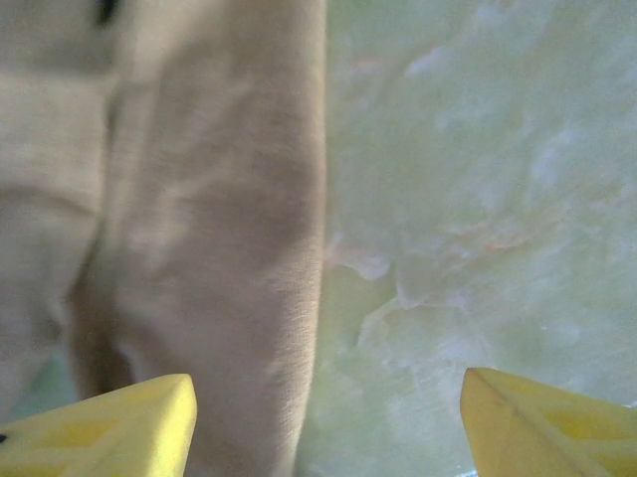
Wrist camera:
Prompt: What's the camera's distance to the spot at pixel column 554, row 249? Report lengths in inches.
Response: 5.0 inches

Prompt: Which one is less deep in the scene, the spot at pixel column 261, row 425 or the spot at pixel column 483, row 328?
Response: The spot at pixel column 483, row 328

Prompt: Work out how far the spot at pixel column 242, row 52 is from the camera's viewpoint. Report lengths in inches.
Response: 6.4 inches

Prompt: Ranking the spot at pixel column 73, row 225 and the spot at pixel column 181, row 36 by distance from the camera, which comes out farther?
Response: The spot at pixel column 73, row 225

